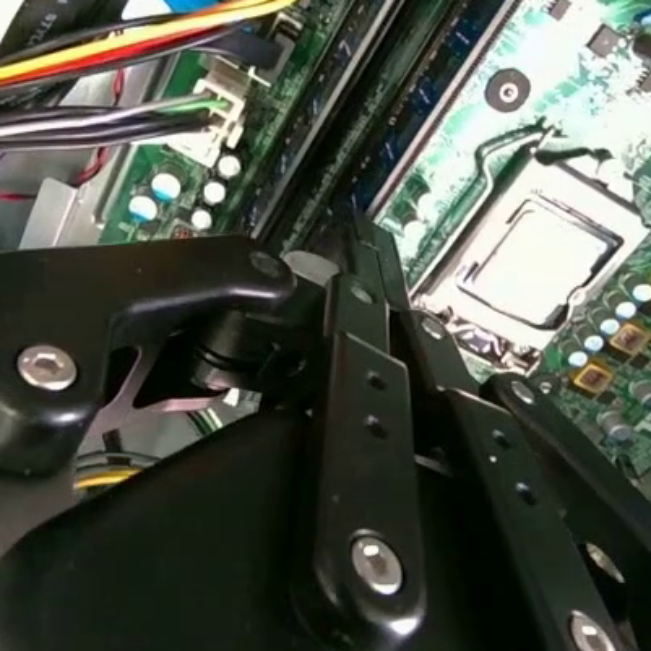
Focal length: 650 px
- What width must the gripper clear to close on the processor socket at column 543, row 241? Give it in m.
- Just about 0.055 meters.
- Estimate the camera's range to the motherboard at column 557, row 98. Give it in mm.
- Close to 171 millimeters.
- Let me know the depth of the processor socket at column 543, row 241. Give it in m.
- Roughly 0.188 meters.
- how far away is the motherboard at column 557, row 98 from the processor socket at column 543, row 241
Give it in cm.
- I get 4.1 centimeters.
